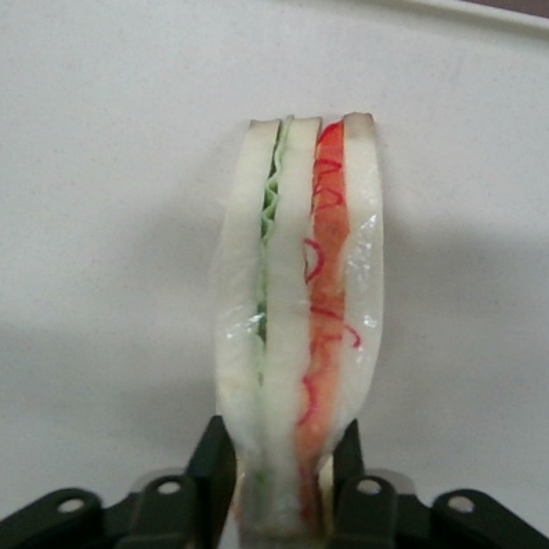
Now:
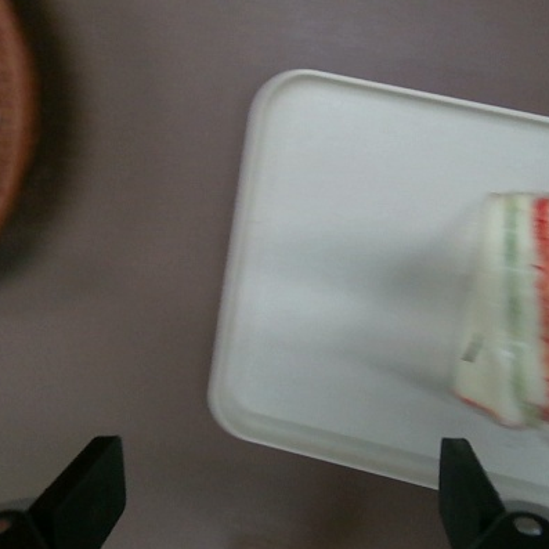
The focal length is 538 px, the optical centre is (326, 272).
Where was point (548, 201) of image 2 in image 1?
[336, 127]
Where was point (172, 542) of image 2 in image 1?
out of view
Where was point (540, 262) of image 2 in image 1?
[320, 231]
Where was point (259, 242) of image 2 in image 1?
out of view
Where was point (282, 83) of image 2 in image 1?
out of view
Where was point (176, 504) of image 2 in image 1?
out of view
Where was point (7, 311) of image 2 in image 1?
out of view
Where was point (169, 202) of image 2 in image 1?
out of view
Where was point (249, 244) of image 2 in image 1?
out of view
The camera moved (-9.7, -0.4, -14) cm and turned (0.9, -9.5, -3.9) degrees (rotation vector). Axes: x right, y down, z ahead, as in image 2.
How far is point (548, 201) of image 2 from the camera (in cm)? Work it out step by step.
Match in image 1: (336, 127)
Lens distortion: small
Without the rotation = (336, 127) rotated by (-0.9, 9.5, 3.9) degrees = (436, 138)
Parallax in x = 436 - 548 = -112 px
Pixels from centre = 436 - 326 = 110 px
Depth = (focal length * move right - pixels from centre * move ahead) / parallax = (538 * (-9.7) - 110 * (-14)) / (-112) = (-5218.6 - (-1540)) / (-112) = -3678.6 / (-112) = 32.8 cm
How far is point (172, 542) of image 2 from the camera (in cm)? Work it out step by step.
Match in image 1: out of view, so can't triangulate
Depth by eye ≈ 44.9 cm
